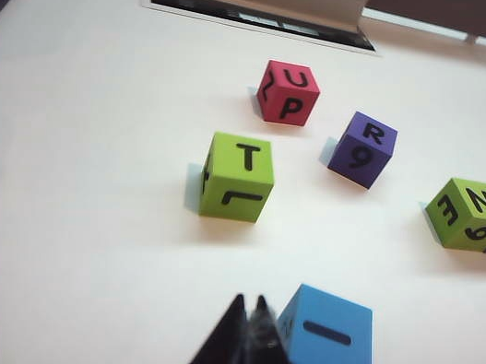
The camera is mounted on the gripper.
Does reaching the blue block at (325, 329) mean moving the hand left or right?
right
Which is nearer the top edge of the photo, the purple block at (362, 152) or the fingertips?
the purple block at (362, 152)
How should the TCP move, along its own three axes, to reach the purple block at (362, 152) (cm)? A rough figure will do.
right 8 centimeters, down 13 centimeters, forward 30 centimeters
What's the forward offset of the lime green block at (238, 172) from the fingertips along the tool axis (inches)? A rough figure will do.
~8 inches
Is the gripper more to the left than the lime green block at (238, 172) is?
no
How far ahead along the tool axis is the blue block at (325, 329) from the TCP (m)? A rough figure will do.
~0.10 meters
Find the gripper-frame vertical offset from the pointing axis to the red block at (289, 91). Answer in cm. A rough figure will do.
down 9 centimeters
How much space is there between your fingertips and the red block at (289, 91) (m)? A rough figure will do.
~0.37 meters
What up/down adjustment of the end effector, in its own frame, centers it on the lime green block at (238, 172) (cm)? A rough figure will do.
down 10 centimeters
